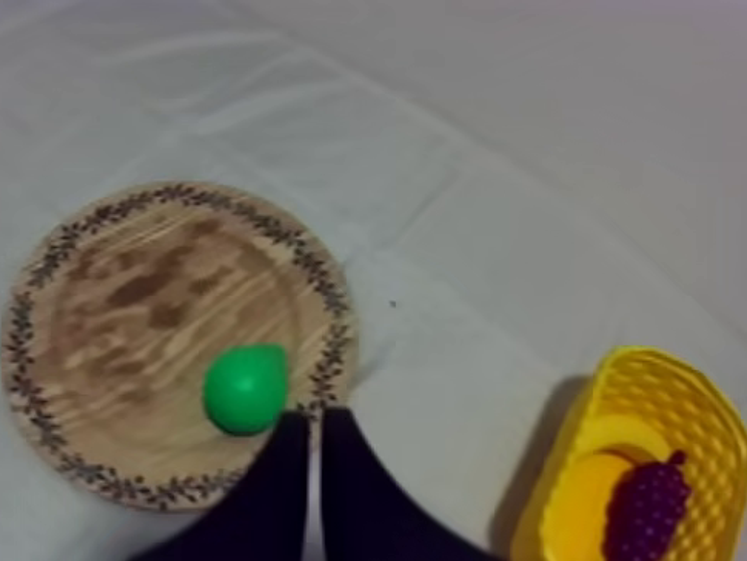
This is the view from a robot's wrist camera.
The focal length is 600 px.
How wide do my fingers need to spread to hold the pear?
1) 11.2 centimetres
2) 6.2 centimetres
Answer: 2
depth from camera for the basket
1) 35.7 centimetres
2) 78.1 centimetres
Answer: 1
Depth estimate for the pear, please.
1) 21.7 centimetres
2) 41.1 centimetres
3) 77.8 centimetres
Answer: 2
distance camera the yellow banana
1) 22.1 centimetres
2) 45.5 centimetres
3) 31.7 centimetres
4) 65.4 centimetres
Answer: 2
